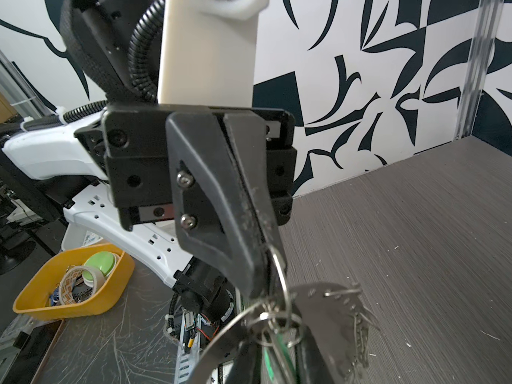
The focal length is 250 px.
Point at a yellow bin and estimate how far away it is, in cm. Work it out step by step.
Location: (31, 302)
Edge pixels: (24, 288), (130, 275)
Size in pixels = sqrt((130 - 24)**2 + (288 - 275)**2) = 107 px
Real size ~ 25.4 cm
Depth = focal length * real size / size in pixels = 250 * 25.4 / 107 = 59.3 cm
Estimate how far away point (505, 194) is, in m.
0.547
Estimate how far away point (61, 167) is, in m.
0.327
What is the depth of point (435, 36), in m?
0.612
